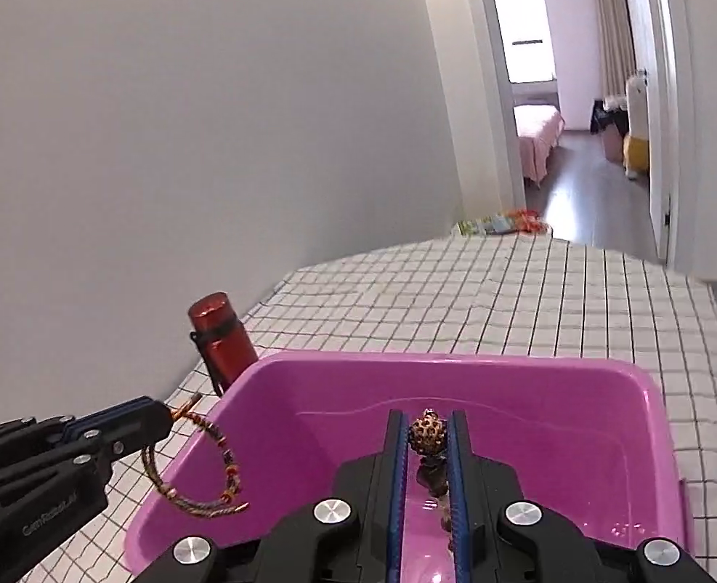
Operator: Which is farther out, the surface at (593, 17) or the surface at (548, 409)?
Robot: The surface at (593, 17).
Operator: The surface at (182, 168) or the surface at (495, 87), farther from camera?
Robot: The surface at (495, 87).
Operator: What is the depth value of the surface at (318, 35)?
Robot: 1.082 m.
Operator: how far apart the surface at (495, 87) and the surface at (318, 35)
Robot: 1.017 m.
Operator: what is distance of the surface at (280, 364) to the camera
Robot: 0.421 m.
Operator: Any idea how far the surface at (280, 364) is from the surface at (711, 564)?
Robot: 0.463 m.
